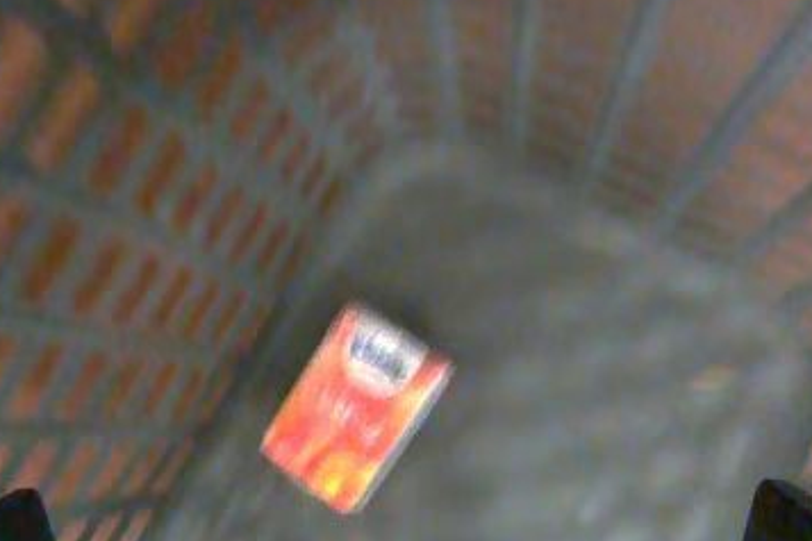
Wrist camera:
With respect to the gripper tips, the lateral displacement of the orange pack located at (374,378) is 1.3 cm to the left.
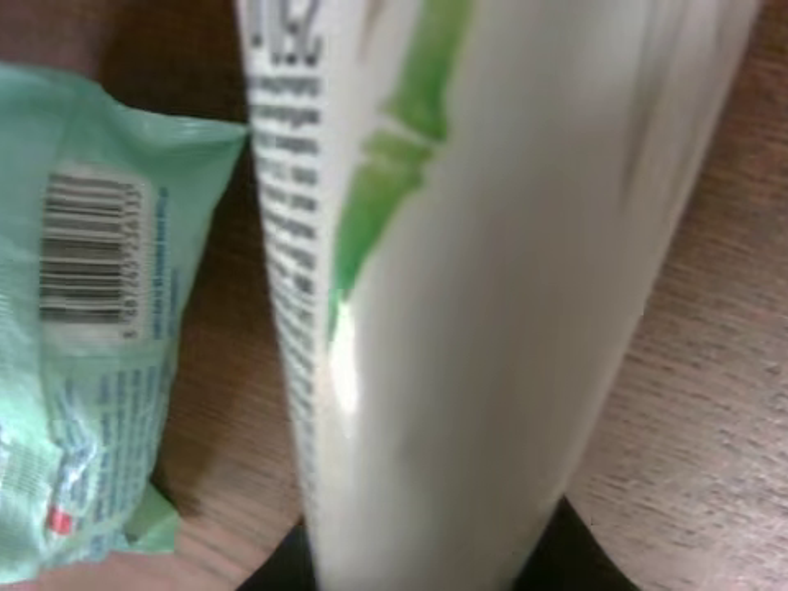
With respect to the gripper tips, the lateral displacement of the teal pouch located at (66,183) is 5.4 cm to the left.
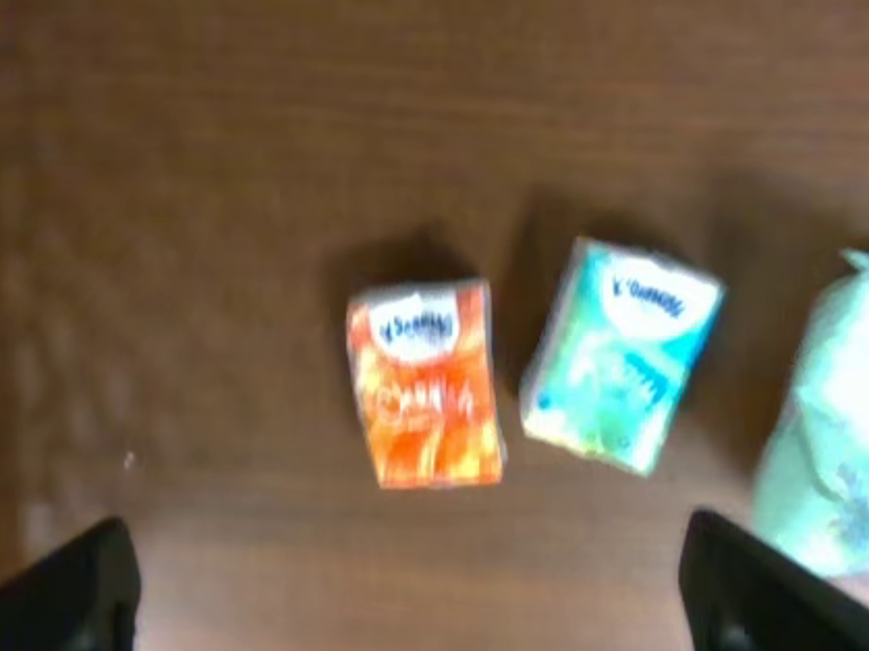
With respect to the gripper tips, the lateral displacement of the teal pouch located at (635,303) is 7.8 cm to the right.
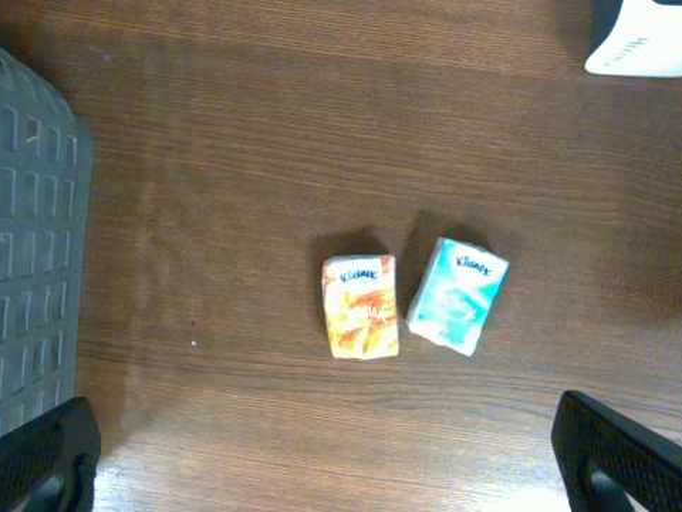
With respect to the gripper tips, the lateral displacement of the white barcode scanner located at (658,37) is 21.9 cm to the right.
